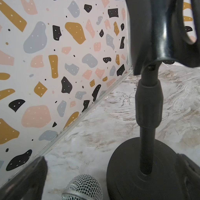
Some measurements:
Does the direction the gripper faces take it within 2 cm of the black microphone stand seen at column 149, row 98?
no
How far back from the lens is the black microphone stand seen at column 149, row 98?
about 10.8 cm
